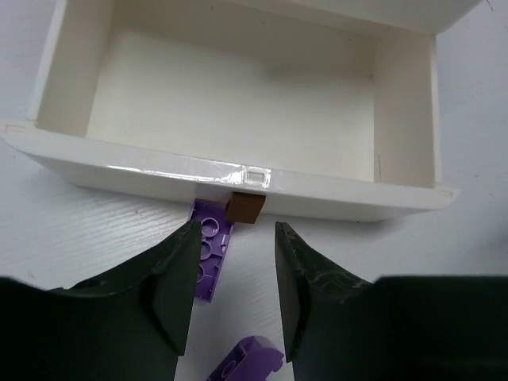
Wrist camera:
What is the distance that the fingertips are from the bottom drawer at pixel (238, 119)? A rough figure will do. 13 cm.
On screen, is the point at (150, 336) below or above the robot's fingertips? Below.
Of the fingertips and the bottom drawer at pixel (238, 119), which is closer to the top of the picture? The bottom drawer at pixel (238, 119).
